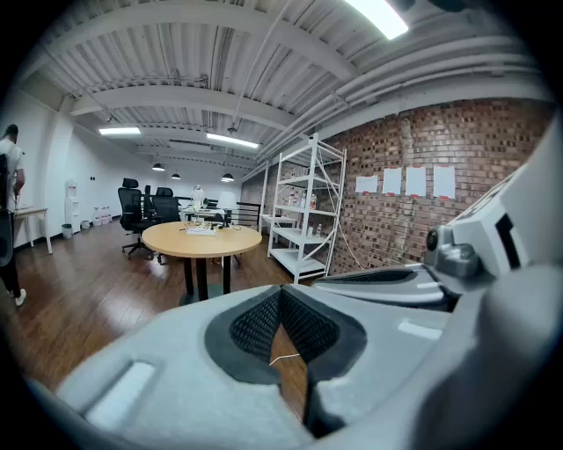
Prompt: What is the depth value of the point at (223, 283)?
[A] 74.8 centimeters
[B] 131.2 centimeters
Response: B

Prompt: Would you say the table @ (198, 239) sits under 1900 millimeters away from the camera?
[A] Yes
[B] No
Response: A

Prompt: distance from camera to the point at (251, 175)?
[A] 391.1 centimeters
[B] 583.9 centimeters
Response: B

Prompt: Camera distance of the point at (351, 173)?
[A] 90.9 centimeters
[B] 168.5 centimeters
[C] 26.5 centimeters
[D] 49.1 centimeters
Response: B

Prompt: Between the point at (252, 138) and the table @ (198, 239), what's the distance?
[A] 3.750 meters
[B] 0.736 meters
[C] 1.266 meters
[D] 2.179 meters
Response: A

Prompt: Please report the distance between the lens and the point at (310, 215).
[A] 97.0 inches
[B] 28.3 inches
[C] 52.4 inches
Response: A

